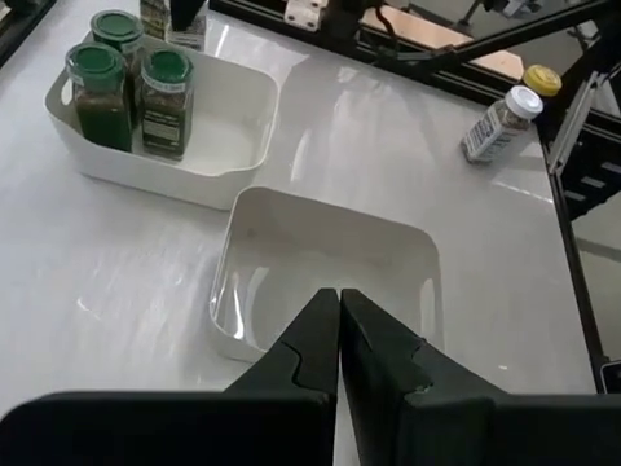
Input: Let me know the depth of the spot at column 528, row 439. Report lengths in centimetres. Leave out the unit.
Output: 3.6
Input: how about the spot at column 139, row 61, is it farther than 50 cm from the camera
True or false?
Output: false
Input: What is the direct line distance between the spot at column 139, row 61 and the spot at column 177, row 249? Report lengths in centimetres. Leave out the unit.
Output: 17.5
